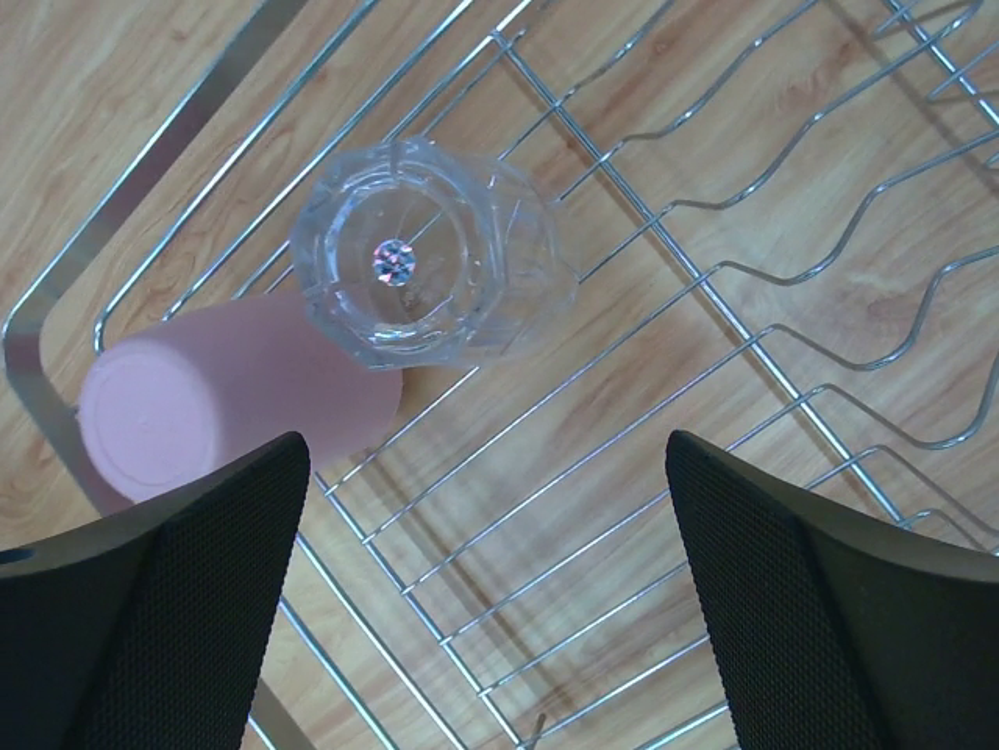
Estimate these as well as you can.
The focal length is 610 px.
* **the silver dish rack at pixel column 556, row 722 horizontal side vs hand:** Right
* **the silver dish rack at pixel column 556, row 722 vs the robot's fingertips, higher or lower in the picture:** Lower
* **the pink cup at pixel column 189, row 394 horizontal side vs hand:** Left
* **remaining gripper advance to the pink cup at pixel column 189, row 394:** 2.5 centimetres
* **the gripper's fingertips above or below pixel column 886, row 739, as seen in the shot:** Above
